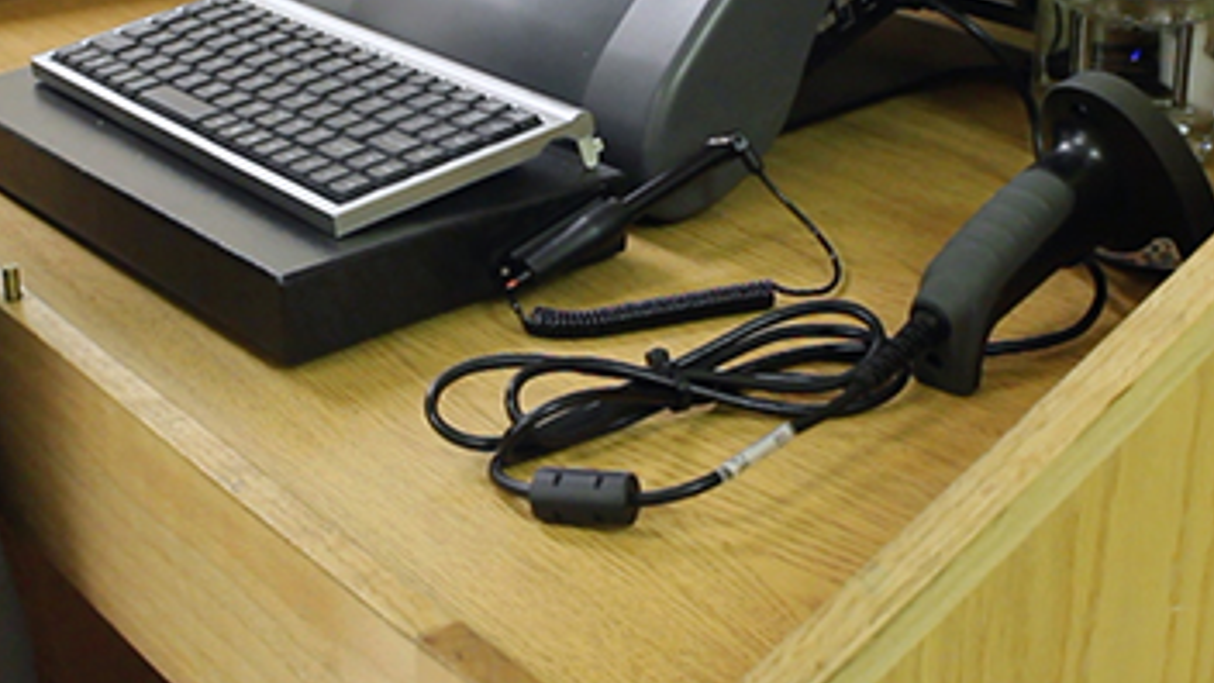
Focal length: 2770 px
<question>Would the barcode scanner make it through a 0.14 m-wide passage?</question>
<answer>Yes</answer>
